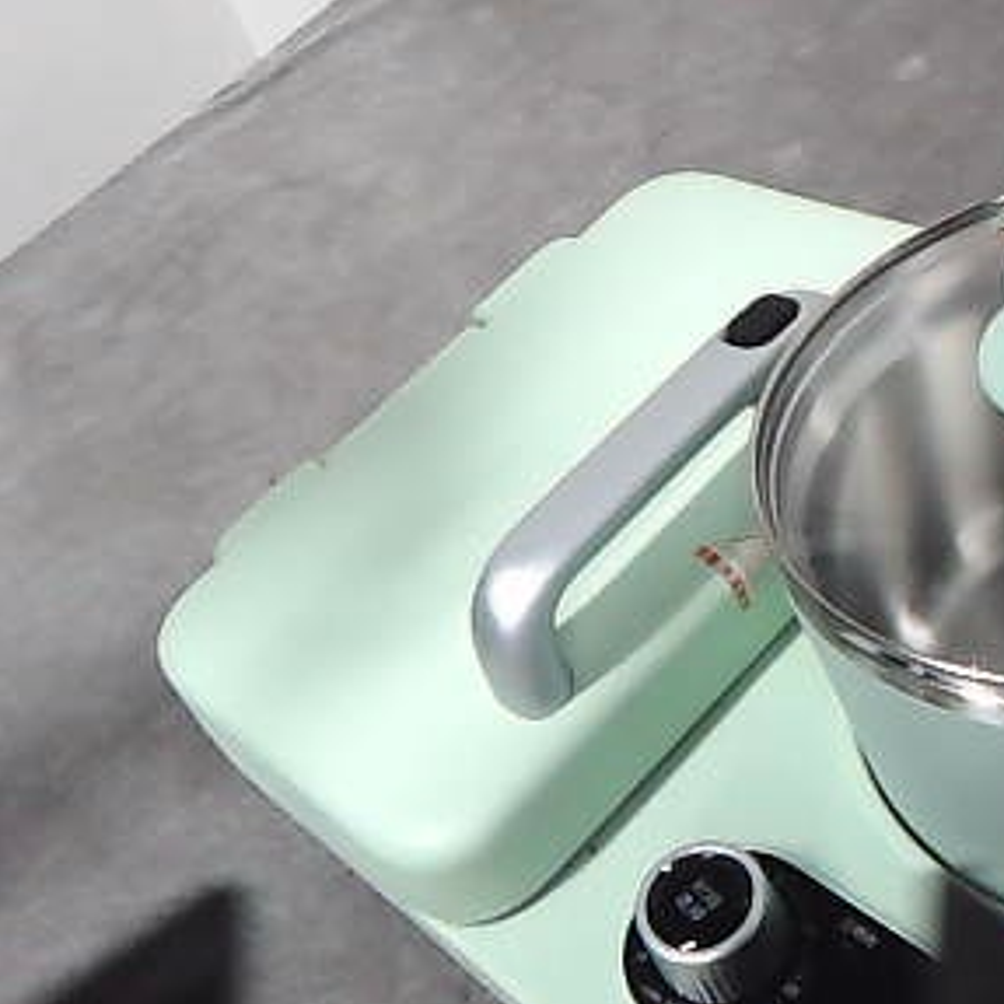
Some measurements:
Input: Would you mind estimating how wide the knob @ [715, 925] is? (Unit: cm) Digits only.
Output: 3.3
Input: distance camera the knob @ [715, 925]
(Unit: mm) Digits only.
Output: 365
